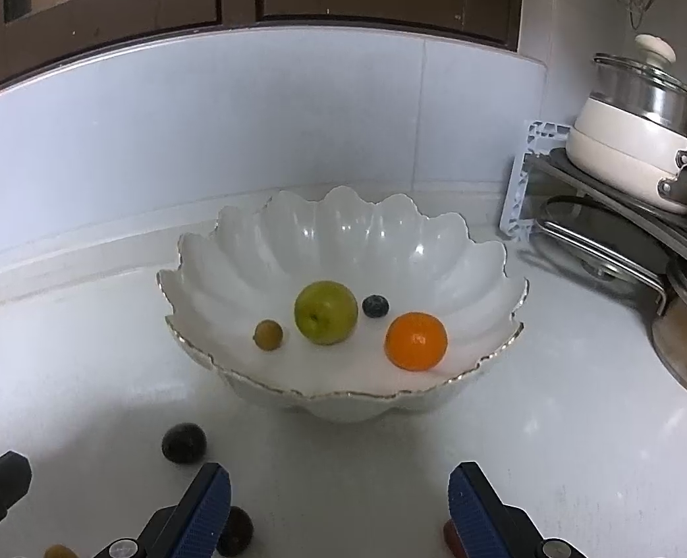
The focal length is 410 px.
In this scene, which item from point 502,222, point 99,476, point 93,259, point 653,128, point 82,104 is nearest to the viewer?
point 99,476

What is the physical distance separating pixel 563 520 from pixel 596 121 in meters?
0.384

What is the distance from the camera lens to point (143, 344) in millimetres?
323

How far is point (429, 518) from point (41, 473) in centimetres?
26.9

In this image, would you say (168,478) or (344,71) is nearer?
(168,478)

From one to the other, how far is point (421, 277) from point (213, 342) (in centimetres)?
20.3

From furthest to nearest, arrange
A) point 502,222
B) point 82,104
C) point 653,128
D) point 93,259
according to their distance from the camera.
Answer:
point 502,222 → point 93,259 → point 82,104 → point 653,128

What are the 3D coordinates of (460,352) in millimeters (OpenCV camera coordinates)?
(89, 54, 293)

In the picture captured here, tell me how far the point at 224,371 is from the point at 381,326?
0.162 meters

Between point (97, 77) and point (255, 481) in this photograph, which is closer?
point (255, 481)

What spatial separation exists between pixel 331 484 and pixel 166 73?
39.9 centimetres

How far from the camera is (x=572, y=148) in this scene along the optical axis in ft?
1.294

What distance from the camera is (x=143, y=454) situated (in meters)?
0.230

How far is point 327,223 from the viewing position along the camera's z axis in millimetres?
418

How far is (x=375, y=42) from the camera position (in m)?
0.393

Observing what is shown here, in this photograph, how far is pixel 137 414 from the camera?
0.849 ft

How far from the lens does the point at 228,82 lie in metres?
0.374

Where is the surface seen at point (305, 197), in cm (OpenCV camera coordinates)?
(-4.4, -9.7, 47.1)

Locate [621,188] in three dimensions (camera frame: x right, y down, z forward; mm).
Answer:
(280, -107, 338)

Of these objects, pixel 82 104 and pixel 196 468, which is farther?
pixel 82 104

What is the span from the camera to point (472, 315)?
32.6cm

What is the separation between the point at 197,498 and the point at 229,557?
0.450 ft

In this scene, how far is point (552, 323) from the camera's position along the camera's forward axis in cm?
36.9
